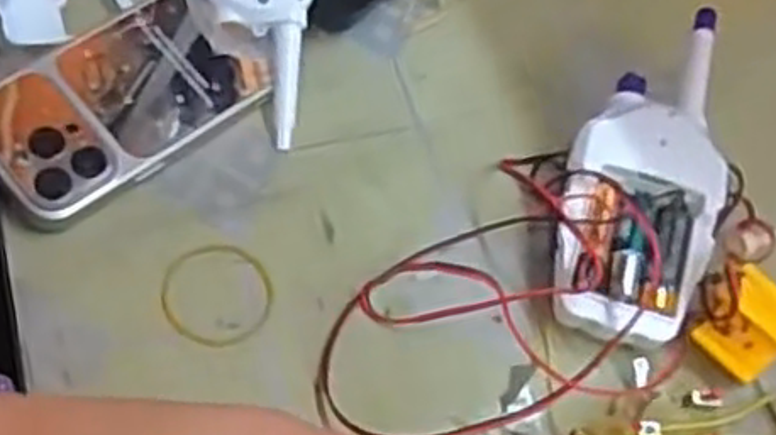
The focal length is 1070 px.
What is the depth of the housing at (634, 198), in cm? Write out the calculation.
Opposite edges: (701, 9), (633, 342)
Real size ~ 15.0 cm
Size in the image = sqrt((701 - 633)**2 + (342 - 9)**2) = 340 px
Distance from the camera = focal length * real size / size in the image = 1070 * 15.0 / 340 = 47.2 cm
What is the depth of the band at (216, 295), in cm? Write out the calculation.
Opposite edges: (158, 295), (275, 295)
Real size ~ 5.0 cm
Size in the image = 275 - 158 = 117 px
Distance from the camera = focal length * real size / size in the image = 1070 * 5.0 / 117 = 45.7 cm
